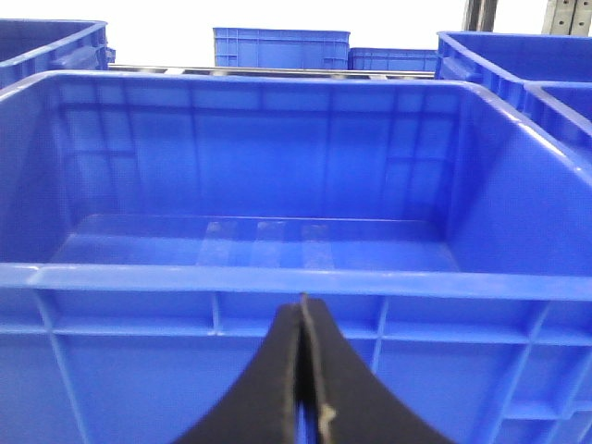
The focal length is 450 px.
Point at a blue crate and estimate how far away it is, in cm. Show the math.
Position in the image: (241, 46)
Opposite edges: (215, 46), (347, 50)
Size in the image = √((347 - 215)² + (50 - 46)²) = 132 px
Real size ≈ 35.8 cm
Distance from the camera = focal length · real size / size in the image = 450 · 35.8 / 132 = 122.0 cm
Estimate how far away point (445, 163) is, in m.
0.458
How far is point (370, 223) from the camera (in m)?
0.494
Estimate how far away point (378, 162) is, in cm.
46.5
